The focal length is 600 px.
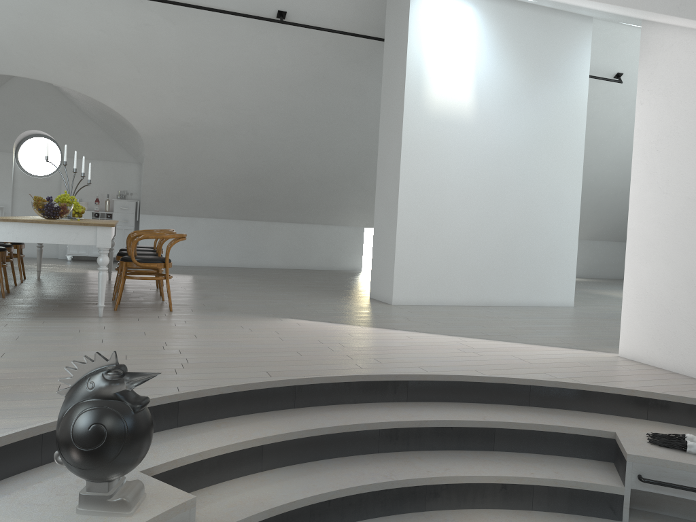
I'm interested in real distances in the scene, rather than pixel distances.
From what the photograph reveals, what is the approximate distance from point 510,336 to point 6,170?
9526 millimetres

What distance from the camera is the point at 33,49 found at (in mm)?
7769

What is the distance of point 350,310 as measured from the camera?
6.44 meters

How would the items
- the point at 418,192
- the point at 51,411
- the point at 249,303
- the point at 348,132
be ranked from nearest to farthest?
1. the point at 51,411
2. the point at 249,303
3. the point at 418,192
4. the point at 348,132

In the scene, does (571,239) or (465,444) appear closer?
(465,444)

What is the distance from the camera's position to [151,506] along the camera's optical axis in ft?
7.21

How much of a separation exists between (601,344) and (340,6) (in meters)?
5.39

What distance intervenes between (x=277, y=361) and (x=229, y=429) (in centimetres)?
84

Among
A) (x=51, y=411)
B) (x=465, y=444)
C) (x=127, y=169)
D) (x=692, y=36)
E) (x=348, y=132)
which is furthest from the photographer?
(x=127, y=169)

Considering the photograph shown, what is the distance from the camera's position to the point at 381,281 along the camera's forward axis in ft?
24.4

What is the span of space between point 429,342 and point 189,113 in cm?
593

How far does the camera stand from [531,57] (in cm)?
763

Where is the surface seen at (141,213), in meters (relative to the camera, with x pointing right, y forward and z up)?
(-3.74, 10.88, 0.54)

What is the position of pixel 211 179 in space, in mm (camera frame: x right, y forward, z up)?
(-2359, 10431, 1093)

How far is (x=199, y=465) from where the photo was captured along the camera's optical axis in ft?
8.96

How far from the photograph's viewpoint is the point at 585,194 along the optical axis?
1275cm

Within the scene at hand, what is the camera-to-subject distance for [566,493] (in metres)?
3.09

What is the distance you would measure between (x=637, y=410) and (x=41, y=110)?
1013 centimetres

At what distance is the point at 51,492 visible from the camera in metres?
2.26

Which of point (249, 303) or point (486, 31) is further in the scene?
point (486, 31)

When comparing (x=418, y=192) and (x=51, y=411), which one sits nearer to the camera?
(x=51, y=411)

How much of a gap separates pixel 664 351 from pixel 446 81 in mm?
4128

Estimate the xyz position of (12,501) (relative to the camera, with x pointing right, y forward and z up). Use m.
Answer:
(-1.21, 2.17, -0.93)
